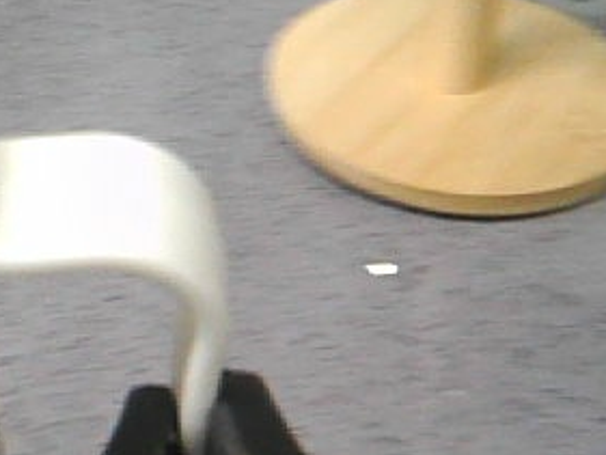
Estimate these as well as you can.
Distance from camera: which is greater, the spot at pixel x=18, y=348 or the spot at pixel x=139, y=408?
a. the spot at pixel x=18, y=348
b. the spot at pixel x=139, y=408
a

Find the depth of the spot at pixel x=251, y=141.
a. 23.9 cm
b. 36.2 cm
b

distance from camera to the spot at pixel x=231, y=389?
a. 23.1 cm
b. 11.0 cm
b

From the camera, how far is the spot at pixel x=3, y=311?
a. 14.2 cm
b. 29.4 cm
b

Is the spot at pixel x=188, y=400 or is the spot at pixel x=505, y=311 the farther one from the camera?
a. the spot at pixel x=505, y=311
b. the spot at pixel x=188, y=400
a

If you measured straight from the spot at pixel x=505, y=311 to the spot at pixel x=188, y=400 with a ruler, what would you get?
a. 8.0 cm
b. 13.0 cm
c. 21.1 cm
d. 34.2 cm
c

Please determine how far apart the spot at pixel x=3, y=311 and the spot at pixel x=139, y=408 are.
a. 42.0 cm
b. 4.6 cm
c. 9.7 cm
d. 20.1 cm
d

